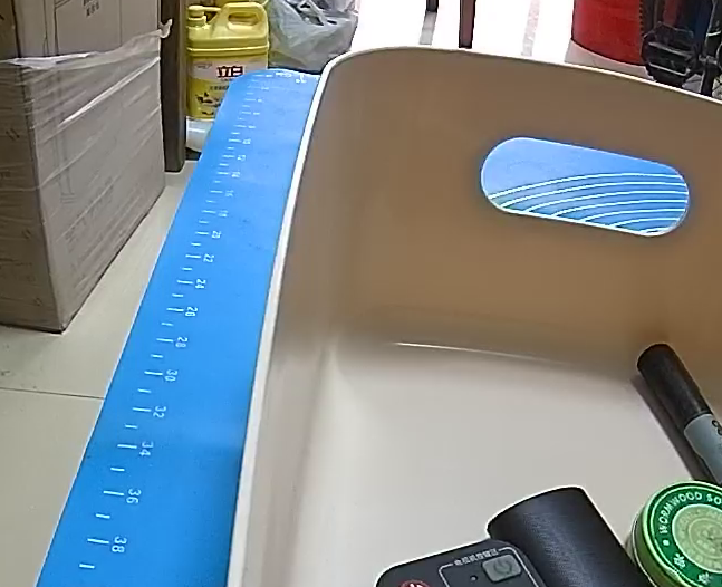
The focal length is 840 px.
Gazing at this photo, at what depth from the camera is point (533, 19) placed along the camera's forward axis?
7.671 ft

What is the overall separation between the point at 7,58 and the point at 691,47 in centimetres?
83.6

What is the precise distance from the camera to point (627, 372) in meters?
0.324

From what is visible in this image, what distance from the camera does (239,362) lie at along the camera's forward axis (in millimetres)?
311

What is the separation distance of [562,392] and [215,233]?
0.171 m

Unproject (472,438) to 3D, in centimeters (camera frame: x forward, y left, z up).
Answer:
(28.6, -3.9, -4.9)

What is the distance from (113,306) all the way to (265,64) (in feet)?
1.956

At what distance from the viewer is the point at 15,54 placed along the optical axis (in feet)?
2.560

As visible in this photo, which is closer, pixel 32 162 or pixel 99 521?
pixel 99 521

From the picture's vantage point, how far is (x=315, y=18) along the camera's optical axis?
165.8 cm

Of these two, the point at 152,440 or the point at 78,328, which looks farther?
the point at 78,328

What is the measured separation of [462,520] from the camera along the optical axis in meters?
0.256

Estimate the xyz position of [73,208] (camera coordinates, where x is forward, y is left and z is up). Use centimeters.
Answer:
(97.3, 34.4, 11.2)

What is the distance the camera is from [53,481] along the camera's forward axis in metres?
0.818

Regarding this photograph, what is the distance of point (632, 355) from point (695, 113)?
0.331ft

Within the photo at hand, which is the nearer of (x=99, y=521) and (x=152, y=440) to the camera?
(x=99, y=521)

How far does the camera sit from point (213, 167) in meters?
0.430

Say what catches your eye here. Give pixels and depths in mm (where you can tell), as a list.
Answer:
- cream bin (281, 307)
- green tin (703, 551): 229 mm
- black cylinder (577, 564): 225 mm
- black marker (719, 469): 276 mm
